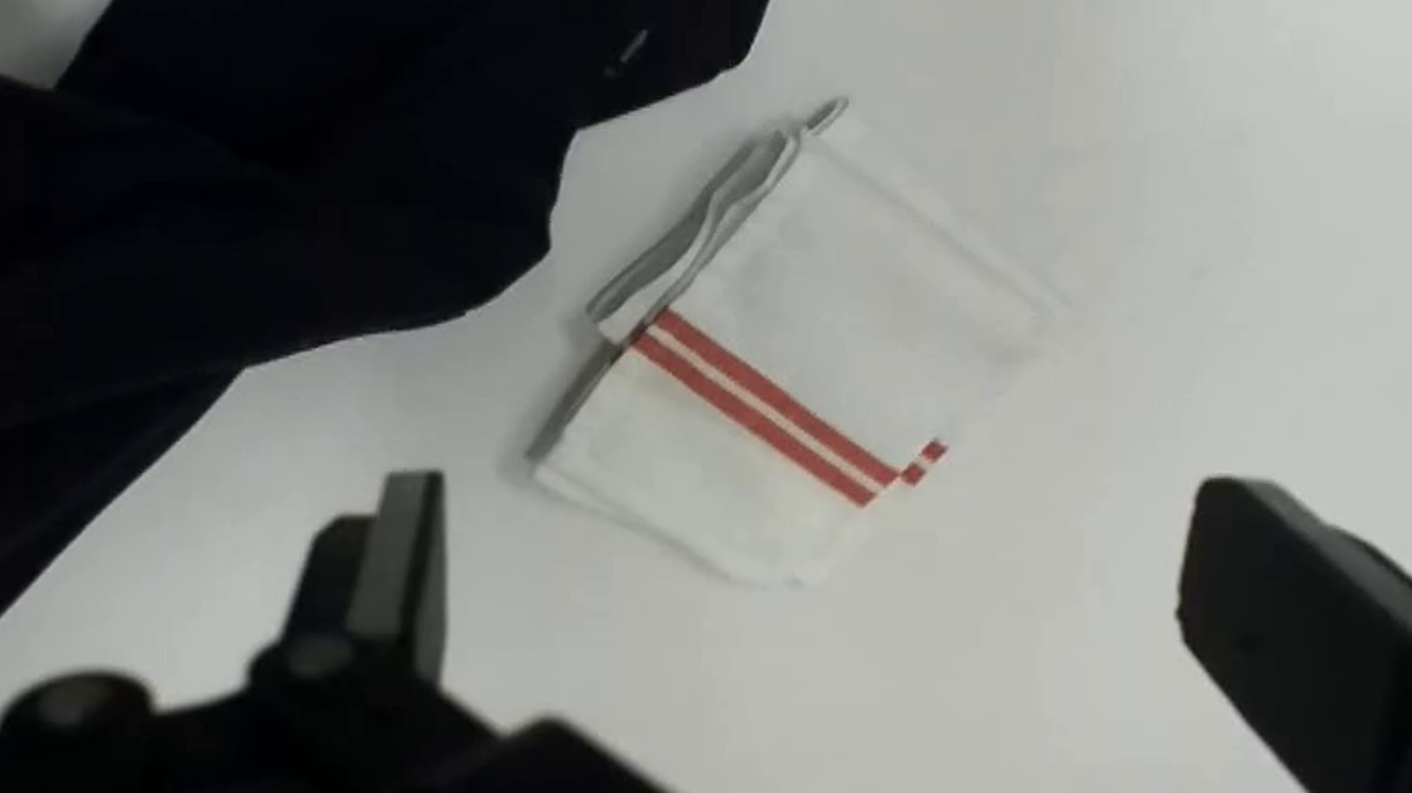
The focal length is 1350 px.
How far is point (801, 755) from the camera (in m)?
0.665
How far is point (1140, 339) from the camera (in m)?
0.568
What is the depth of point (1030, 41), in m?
0.507
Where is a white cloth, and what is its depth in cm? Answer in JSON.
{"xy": [820, 324], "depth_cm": 55.2}
